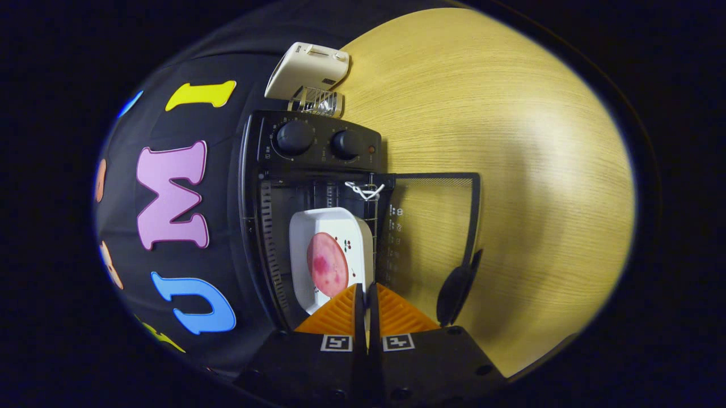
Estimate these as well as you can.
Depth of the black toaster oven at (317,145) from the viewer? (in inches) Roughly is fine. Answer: 7
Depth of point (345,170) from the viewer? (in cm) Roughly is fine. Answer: 21
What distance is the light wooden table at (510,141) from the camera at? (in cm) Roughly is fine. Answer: 13
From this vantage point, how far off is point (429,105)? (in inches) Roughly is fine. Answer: 8
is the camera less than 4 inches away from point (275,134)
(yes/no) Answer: No
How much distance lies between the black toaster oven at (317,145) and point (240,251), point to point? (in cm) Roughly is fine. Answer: 53
